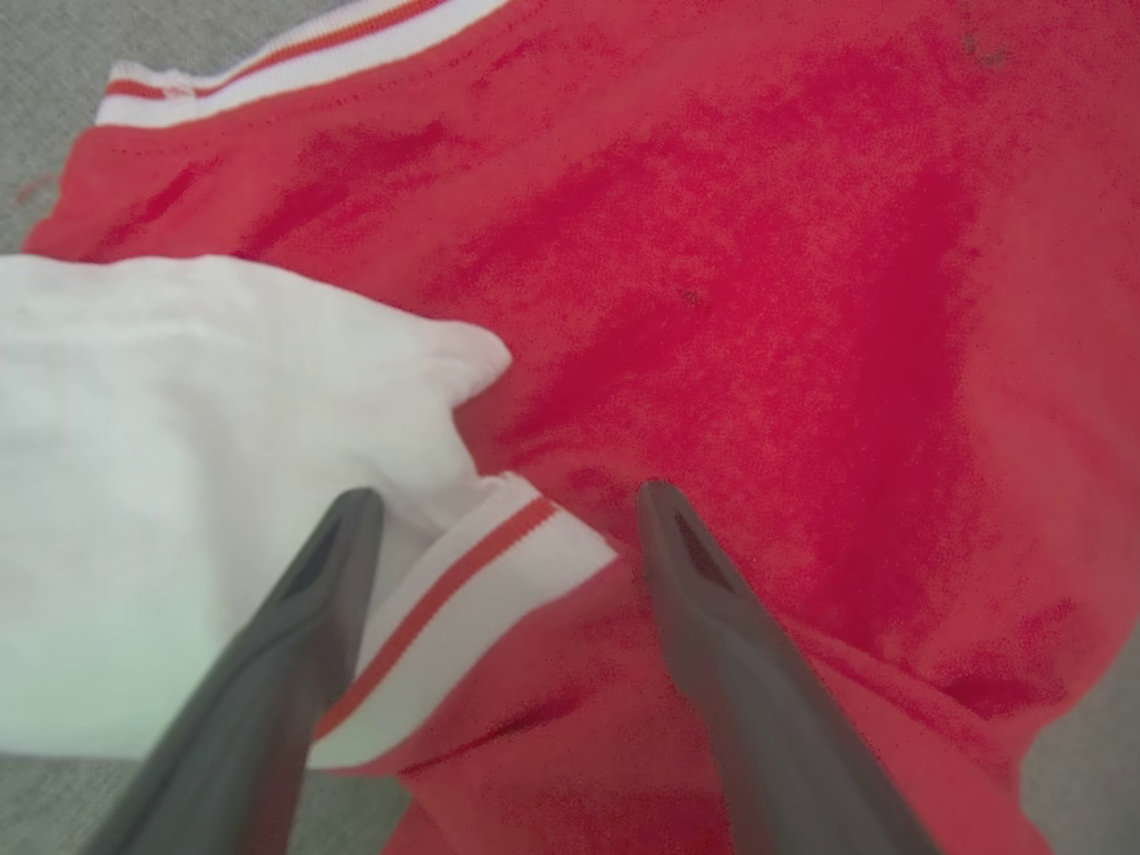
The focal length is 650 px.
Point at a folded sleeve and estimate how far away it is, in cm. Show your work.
Position in the image: (28, 465)
Edge pixels: (82, 757), (113, 265)
Span in pixels = √((113 − 82)² + (757 − 265)²) = 493 px
Real span ≈ 8.5 cm
Depth = focal length × real span ÷ span in pixels = 650 × 8.5 ÷ 493 = 11.2 cm
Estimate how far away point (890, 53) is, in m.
0.14
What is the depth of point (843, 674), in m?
0.11
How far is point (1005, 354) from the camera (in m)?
0.12
